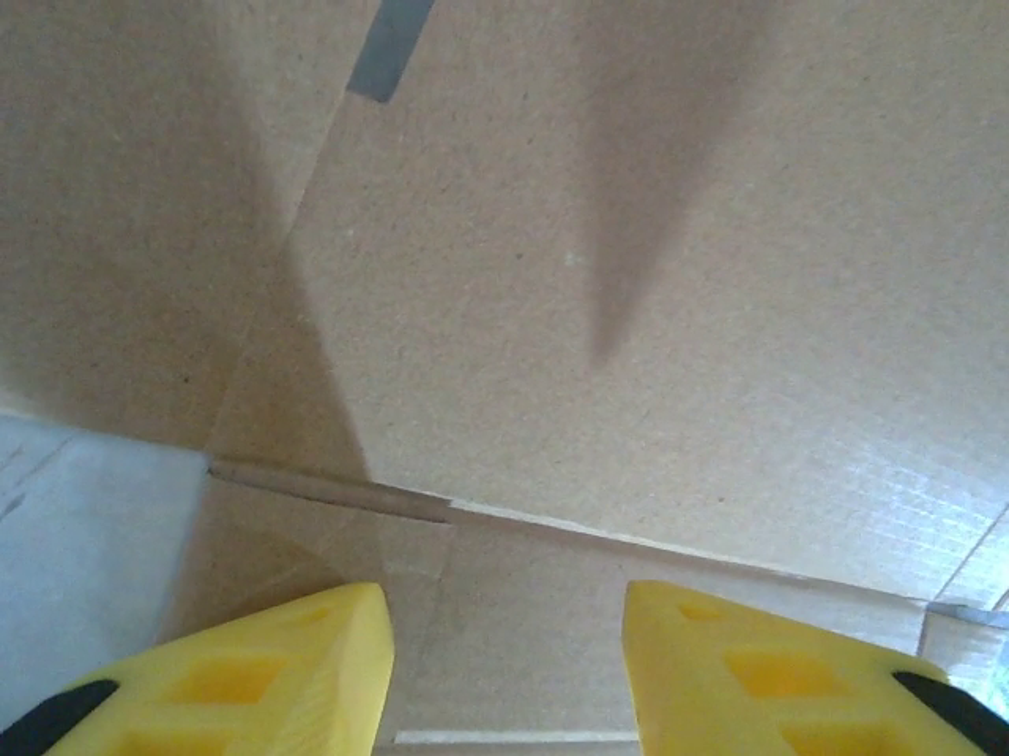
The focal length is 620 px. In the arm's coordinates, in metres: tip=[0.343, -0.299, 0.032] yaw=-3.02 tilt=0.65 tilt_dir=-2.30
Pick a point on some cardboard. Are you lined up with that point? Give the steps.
Cardboard: pixel (650, 274)
Going straight down, the gripper lands at: (488, 605)
Error right in the image ≈ 0.017 m
Error up in the image ≈ 0.050 m
Image right, in the arm's axes = (cos(yaw), sin(yaw)) = (cos(-3.02), sin(-3.02)) = (-0.993, -0.121)
Image up, in the arm's axes = (-sin(yaw), cos(yaw)) = (0.121, -0.993)
Move = error right × image right + error up × image up = 0.017 × (-0.993, -0.121) + 0.050 × (0.121, -0.993) = (-0.011, -0.052) m
Goal = tip + move = (0.343, -0.299) + (-0.011, -0.052) = (0.332, -0.351) m
Distance to move = √((-0.011)² + (-0.052)²) = 0.053 m
Lined up (within 0.02 m)? 0.053 ≥ 0.02, so no
